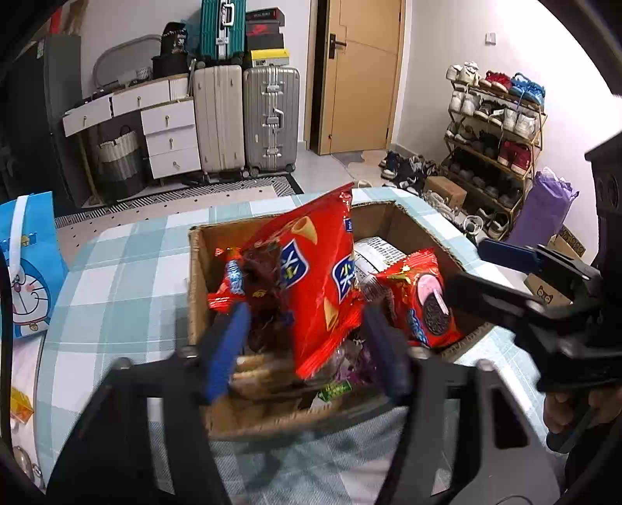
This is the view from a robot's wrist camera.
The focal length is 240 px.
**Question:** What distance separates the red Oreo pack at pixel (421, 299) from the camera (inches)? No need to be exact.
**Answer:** 6 in

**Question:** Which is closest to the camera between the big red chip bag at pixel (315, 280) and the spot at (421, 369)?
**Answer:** The spot at (421, 369)

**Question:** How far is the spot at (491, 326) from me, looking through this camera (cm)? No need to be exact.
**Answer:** 12 cm

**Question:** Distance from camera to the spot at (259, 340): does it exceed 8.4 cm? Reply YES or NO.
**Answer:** YES

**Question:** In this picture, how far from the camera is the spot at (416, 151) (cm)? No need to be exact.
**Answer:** 217 cm

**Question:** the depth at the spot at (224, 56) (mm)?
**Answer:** 1109 mm

